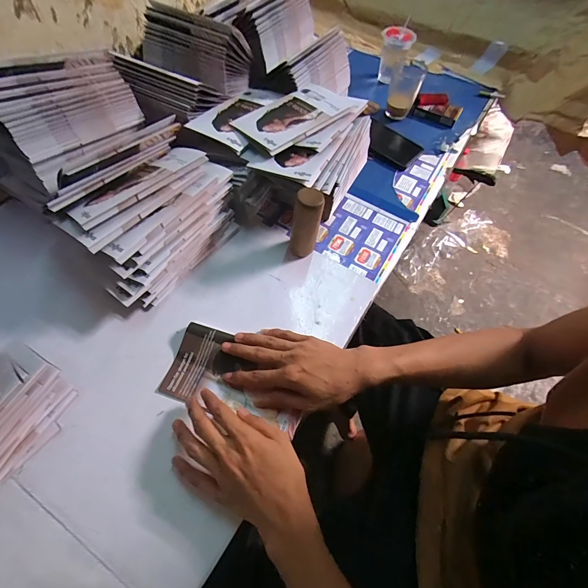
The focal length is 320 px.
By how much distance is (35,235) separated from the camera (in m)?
0.493

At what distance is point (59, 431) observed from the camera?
1.206 feet

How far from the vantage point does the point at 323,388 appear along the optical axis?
366 mm

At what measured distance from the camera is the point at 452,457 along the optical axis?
1.442ft

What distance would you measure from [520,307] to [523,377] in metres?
1.192

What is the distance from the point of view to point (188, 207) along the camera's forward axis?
417 mm

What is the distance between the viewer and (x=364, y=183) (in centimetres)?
58.9

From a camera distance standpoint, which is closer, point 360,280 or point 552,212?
point 360,280

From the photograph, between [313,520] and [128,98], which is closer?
[313,520]

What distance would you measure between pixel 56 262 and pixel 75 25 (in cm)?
42.5

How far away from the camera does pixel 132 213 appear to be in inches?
15.21

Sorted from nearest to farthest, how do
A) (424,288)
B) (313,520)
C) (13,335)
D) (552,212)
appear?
(313,520) < (13,335) < (424,288) < (552,212)

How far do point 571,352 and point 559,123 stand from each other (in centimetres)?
62.7

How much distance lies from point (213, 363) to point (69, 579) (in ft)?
0.790

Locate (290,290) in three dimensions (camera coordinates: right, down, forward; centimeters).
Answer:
(-0.5, -0.5, 47.3)

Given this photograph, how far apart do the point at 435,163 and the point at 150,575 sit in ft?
2.437

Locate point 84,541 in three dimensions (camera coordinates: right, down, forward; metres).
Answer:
(-0.212, 0.250, 0.321)

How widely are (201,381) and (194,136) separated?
355mm

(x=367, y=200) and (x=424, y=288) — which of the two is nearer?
(x=367, y=200)

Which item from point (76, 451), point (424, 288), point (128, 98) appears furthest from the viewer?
point (424, 288)

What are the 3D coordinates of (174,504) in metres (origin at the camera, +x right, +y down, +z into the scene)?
(-0.128, 0.226, 0.341)

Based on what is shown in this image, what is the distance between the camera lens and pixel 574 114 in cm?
68.6

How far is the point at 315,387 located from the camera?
36.7cm
